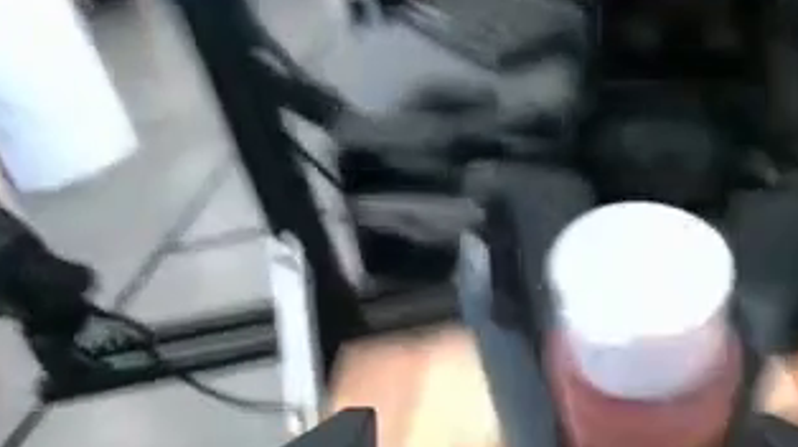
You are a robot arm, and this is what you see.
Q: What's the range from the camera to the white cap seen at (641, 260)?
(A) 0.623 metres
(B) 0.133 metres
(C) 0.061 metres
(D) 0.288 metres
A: B
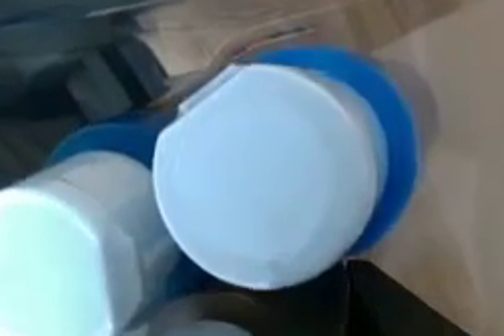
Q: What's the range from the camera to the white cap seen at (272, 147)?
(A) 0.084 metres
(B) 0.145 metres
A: A
